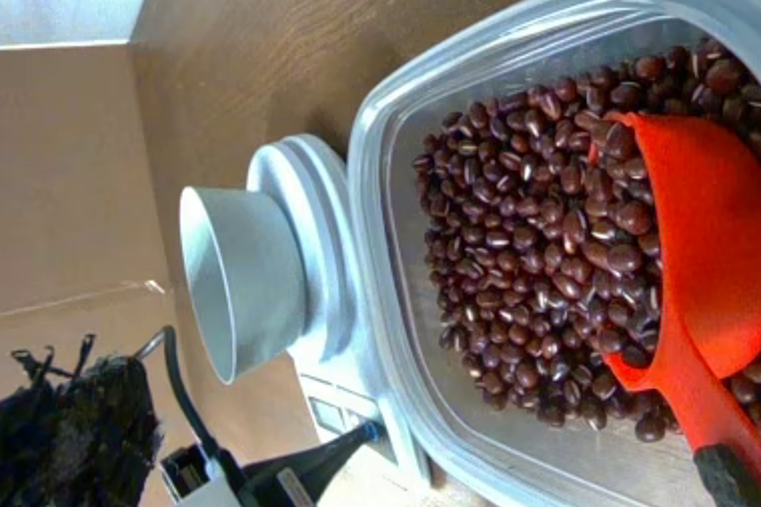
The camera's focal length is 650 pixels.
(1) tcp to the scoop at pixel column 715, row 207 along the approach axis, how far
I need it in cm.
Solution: Approximately 3.4 centimeters
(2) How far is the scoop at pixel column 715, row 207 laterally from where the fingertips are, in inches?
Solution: Right: 1.8 inches
